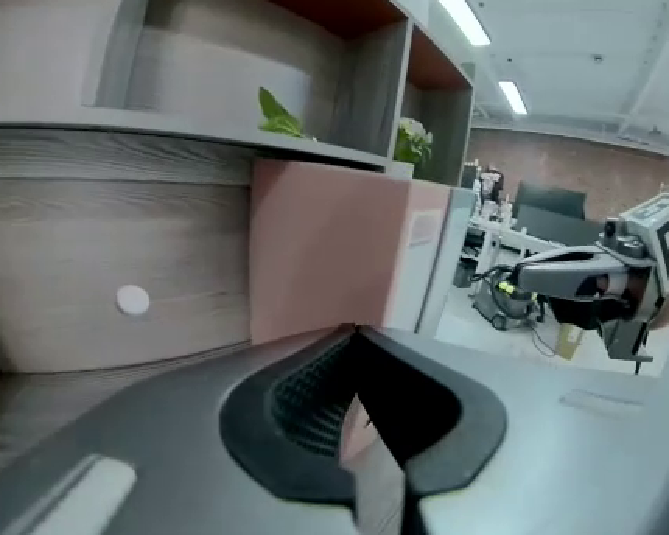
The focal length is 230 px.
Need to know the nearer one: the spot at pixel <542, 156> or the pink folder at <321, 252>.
pink folder at <321, 252>
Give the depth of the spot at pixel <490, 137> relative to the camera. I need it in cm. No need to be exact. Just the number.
371
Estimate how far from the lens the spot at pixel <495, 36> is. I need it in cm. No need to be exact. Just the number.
142
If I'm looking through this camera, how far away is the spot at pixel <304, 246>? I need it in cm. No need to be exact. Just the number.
22
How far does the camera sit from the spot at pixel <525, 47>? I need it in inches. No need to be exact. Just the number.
55
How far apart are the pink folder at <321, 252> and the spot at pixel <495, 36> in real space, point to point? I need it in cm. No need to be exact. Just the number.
325
